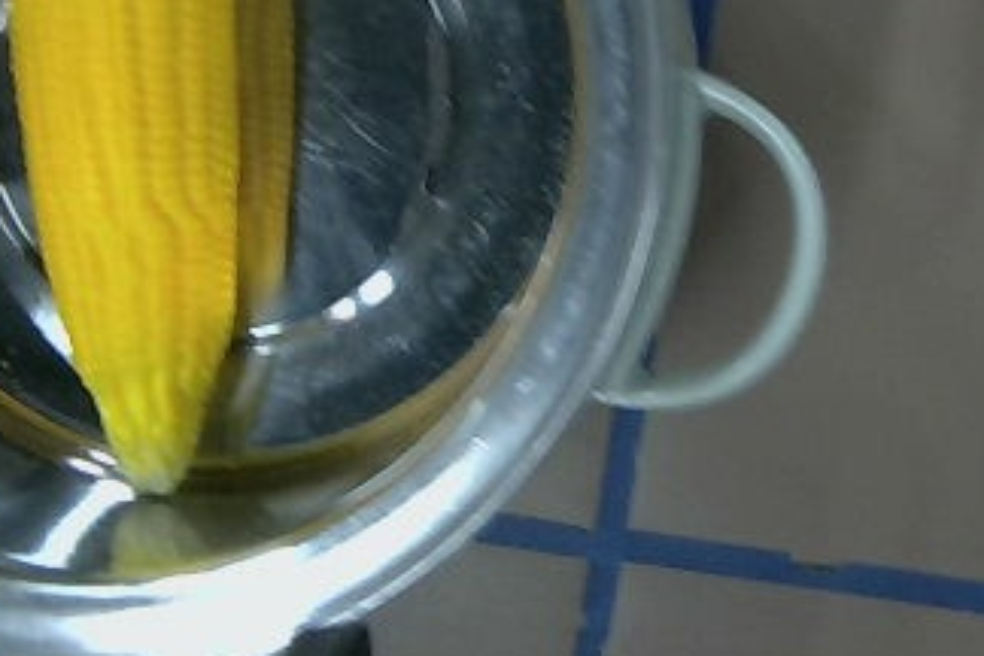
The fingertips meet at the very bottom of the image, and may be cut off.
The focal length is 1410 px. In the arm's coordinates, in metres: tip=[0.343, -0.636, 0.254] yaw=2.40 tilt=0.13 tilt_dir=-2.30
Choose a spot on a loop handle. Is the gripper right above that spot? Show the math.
Loop handle: at (745, 247)
Spot straight below the gripper: (742, 362)
Error right in the image ≈ 0.001 m
Error up in the image ≈ 0.034 m
Image right, in the arm's axes = (cos(yaw), sin(yaw)) = (cos(2.40), sin(2.40)) = (-0.737, 0.675)
Image up, in the arm's axes = (-sin(yaw), cos(yaw)) = (-0.675, -0.737)
Move = error right * image right + error up * image up = 0.001 * (-0.737, 0.675) + 0.034 * (-0.675, -0.737) = (-0.024, -0.024) m
Target = tip + move = (0.343, -0.636) + (-0.024, -0.024) = (0.319, -0.660) m
Distance to move = sqrt((-0.024)^2 + (-0.024)^2) = 0.034 m
Lined up (within 0.02 m)? 0.034 >= 0.02, so no
